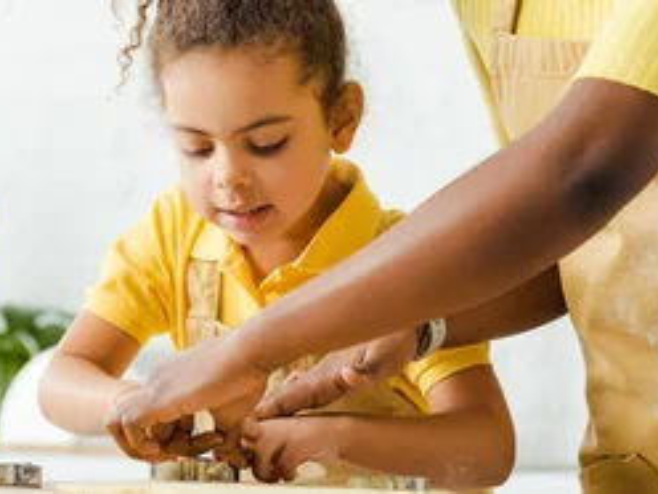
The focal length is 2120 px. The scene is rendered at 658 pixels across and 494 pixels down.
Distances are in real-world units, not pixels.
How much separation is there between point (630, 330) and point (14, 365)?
2146mm

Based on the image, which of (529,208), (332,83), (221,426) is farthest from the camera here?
(332,83)

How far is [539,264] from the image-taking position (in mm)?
1016

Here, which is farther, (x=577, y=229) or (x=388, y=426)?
(x=388, y=426)

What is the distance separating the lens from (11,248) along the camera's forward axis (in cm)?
355

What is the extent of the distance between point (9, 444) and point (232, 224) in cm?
169

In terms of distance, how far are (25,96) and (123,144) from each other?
199 millimetres

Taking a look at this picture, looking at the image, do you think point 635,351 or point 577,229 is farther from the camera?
point 635,351

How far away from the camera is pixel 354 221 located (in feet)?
5.10

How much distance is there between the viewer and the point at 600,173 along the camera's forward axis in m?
1.01

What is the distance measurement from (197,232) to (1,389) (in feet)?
5.89

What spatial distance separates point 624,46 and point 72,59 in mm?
2594

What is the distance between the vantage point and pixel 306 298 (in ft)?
3.37

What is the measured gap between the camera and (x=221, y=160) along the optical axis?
4.66 feet

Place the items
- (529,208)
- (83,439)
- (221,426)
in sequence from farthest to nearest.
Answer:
(83,439) > (221,426) > (529,208)

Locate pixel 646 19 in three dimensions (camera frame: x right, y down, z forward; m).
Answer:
(0.16, -0.11, 1.06)

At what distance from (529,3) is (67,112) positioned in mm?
2231

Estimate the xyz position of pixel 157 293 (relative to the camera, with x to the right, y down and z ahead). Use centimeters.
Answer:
(-13, 4, 163)

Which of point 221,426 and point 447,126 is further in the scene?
point 447,126

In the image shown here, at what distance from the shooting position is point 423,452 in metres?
1.47

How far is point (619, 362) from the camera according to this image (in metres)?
1.34

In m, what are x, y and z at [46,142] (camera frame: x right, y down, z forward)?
(-0.47, -0.18, 3.56)

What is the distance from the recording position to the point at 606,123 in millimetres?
1025
